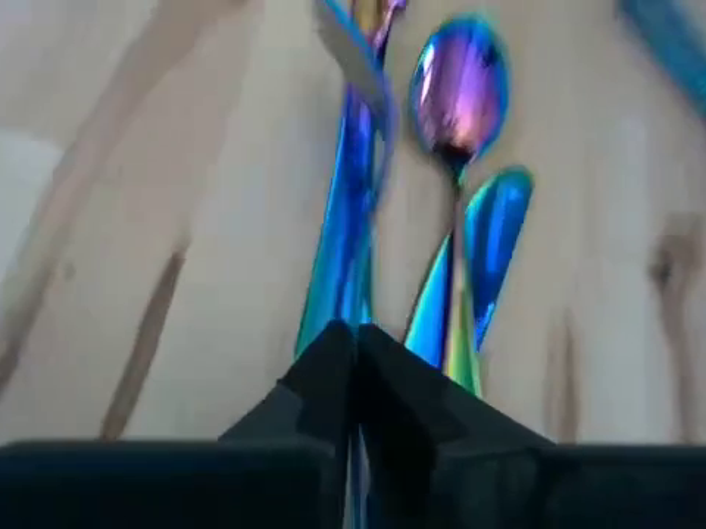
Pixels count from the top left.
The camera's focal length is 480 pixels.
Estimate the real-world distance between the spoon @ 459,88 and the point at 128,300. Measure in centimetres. 11.2 centimetres
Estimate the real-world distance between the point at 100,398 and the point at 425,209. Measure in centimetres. 10.0 centimetres
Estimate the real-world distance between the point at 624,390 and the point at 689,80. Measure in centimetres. 10.9 centimetres
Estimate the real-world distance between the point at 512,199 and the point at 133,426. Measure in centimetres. 12.1 centimetres
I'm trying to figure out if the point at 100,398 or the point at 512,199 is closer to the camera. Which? The point at 100,398
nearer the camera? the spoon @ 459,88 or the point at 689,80 The spoon @ 459,88
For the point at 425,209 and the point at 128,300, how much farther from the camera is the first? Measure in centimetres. 2.3 centimetres
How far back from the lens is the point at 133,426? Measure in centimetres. 11.1 centimetres
